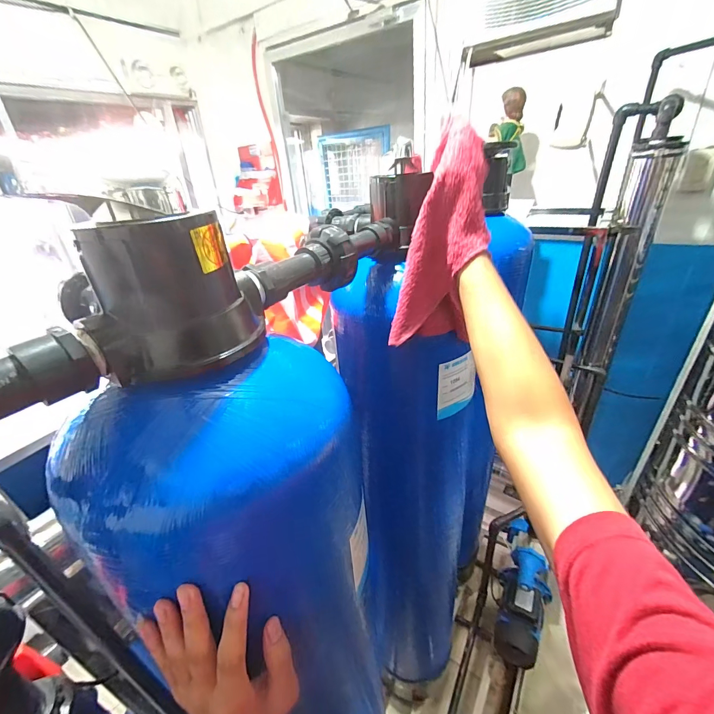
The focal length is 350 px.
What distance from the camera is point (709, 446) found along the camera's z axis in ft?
3.240

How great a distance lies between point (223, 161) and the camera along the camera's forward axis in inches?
91.40

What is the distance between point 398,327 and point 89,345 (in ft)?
1.082

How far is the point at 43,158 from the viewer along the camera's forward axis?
5.353 ft

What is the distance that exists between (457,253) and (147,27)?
7.905 ft

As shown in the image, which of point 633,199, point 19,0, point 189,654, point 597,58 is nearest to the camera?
point 189,654

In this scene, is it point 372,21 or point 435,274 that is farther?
point 372,21

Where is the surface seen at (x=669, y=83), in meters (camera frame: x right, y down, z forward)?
(1.165, -1.017, 1.292)

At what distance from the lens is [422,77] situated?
1.591 meters

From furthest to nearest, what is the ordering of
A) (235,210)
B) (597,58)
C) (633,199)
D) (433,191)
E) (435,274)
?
(235,210)
(597,58)
(633,199)
(435,274)
(433,191)

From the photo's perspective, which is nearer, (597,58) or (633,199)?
(633,199)

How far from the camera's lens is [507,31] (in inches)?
52.77

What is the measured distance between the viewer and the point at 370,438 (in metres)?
0.679

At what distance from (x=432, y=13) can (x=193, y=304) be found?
1901mm

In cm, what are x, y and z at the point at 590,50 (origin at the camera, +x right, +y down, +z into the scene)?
(85.3, -112.3, 127.0)

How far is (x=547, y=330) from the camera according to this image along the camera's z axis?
6.053 feet

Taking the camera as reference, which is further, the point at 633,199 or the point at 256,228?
the point at 256,228

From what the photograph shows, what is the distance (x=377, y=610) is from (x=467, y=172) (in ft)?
3.733

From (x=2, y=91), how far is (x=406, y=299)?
2.054m

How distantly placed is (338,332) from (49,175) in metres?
2.020

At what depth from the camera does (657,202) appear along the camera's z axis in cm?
100.4

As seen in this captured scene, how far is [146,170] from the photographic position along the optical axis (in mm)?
1994

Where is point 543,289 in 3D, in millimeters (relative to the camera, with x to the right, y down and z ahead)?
(956, -343, 1774)
